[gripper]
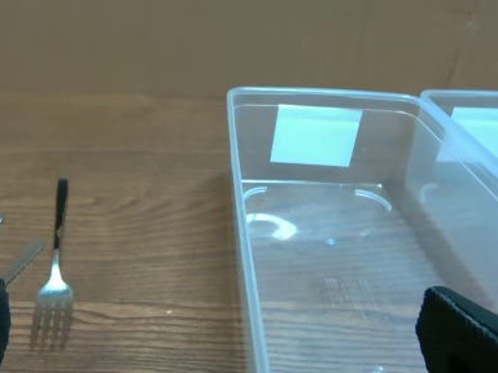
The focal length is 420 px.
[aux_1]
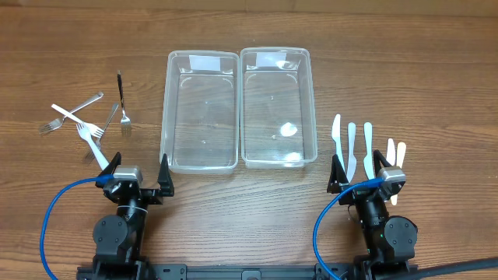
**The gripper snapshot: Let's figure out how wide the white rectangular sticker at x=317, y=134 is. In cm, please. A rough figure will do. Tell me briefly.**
I'd say 8cm.

